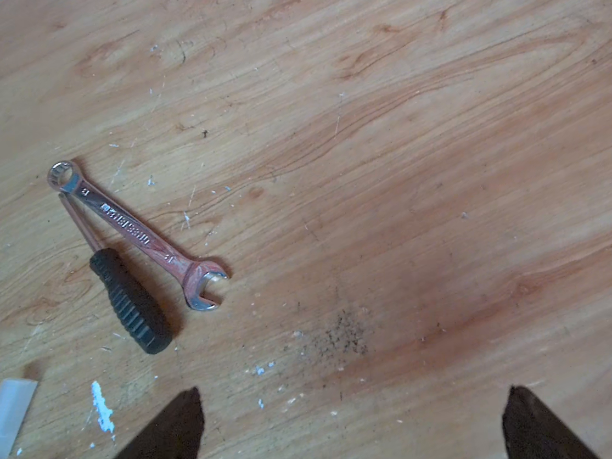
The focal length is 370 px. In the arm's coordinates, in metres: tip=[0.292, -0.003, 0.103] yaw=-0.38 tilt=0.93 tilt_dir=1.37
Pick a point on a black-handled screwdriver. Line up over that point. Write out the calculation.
Black-handled screwdriver: at (130, 299)
Where the gripper would land: (394, 397)
Offset right in the picture ~ -0.137 m
Offset up in the picture ~ 0.046 m
Picture right, in the arm's axes = (cos(yaw), sin(yaw)) = (cos(-0.38), sin(-0.38)) = (0.929, -0.371)
Picture up, in the arm's axes = (-sin(yaw), cos(yaw)) = (0.371, 0.929)
Move = offset right * picture right + offset up * picture up = -0.137 * (0.929, -0.371) + 0.046 * (0.371, 0.929) = (-0.110, 0.094) m
New position = tip + move = (0.292, -0.003) + (-0.110, 0.094) = (0.182, 0.091) m
Length of the move = sqrt((-0.110)**2 + 0.094**2) = 0.145 m
Already lined up (within 0.02 m)? 0.145 >= 0.02, so no
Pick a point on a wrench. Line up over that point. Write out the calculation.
Wrench: at (136, 230)
Where the gripper would land: (394, 397)
Offset right in the picture ~ -0.159 m
Offset up in the picture ~ 0.090 m
Picture right, in the arm's axes = (cos(yaw), sin(yaw)) = (cos(-0.38), sin(-0.38)) = (0.929, -0.371)
Picture up, in the arm's axes = (-sin(yaw), cos(yaw)) = (0.371, 0.929)
Move = offset right * picture right + offset up * picture up = -0.159 * (0.929, -0.371) + 0.090 * (0.371, 0.929) = (-0.114, 0.143) m
New position = tip + move = (0.292, -0.003) + (-0.114, 0.143) = (0.178, 0.140) m
Length of the move = sqrt((-0.114)**2 + 0.143**2) = 0.183 m
Already lined up (within 0.02 m)? 0.183 >= 0.02, so no
